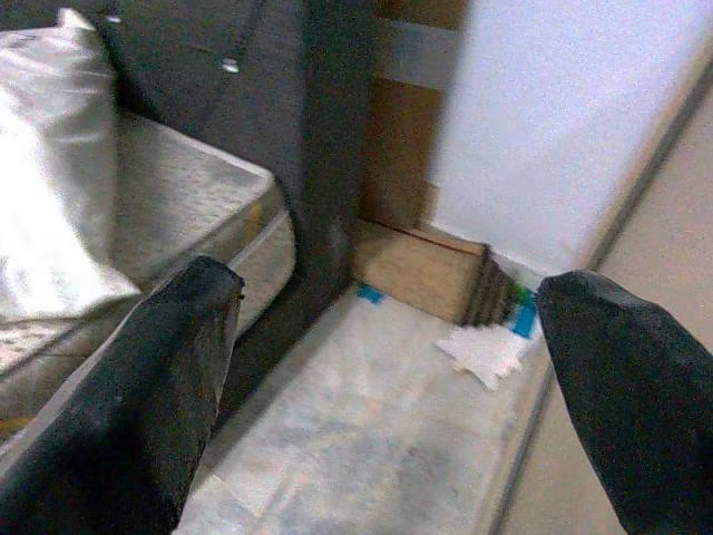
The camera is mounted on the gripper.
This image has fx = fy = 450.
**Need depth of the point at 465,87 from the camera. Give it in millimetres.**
About 920mm from the camera.

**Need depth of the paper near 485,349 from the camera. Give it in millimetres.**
About 975mm from the camera.

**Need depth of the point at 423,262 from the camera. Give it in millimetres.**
About 1058mm from the camera.

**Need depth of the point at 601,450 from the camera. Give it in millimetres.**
About 80mm from the camera.

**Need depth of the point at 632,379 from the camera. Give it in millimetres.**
About 70mm from the camera.

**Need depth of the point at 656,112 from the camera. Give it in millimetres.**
About 782mm from the camera.

